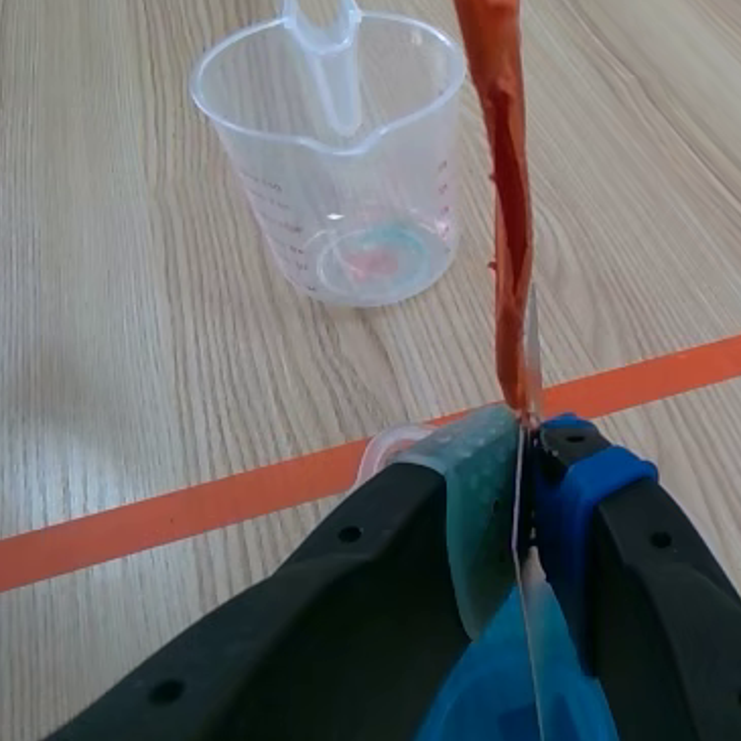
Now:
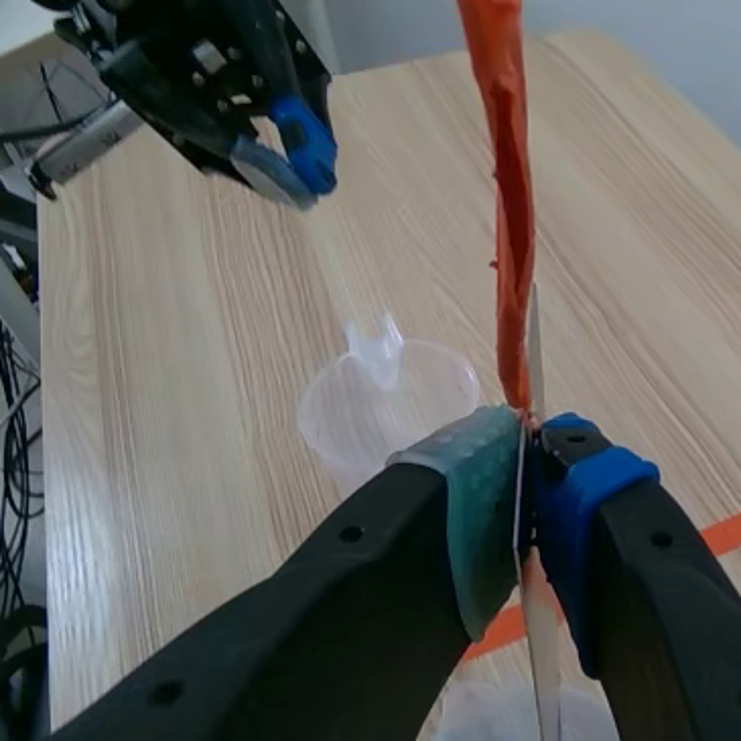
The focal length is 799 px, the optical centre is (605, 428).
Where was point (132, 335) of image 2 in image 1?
[14, 59]
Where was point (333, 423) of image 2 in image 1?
[250, 111]
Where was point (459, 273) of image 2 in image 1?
[457, 26]
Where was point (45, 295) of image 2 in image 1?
out of view
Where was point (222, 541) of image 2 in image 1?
[89, 293]
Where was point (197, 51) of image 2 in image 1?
out of view
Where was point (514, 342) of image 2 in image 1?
on the gripper
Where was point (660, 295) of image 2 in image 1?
[716, 68]
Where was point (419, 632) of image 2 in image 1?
on the gripper
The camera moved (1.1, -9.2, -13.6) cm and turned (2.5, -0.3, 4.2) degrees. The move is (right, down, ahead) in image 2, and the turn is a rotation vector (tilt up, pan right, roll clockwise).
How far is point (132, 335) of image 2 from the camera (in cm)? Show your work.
Match in image 1: (14, 59)
Lens distortion: too large to triangulate
Depth ≈ 57.8 cm
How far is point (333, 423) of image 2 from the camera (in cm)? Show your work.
Match in image 1: (250, 111)
Lens distortion: small
Without the rotation = (250, 111) rotated by (-2.5, 0.3, -4.2) degrees = (240, 177)
Parallax in y = 177 - 423 = -246 px
Pixels from centre = 177 - 428 = -251 px
Depth = (focal length × move down - pixels from centre × move ahead) / parallax = (799 × (-9.2) - (-251) × (-13.6)) / (-246) = (-7350.8 - 3413.6) / (-246) = -10764.4 / (-246) = 43.8 cm
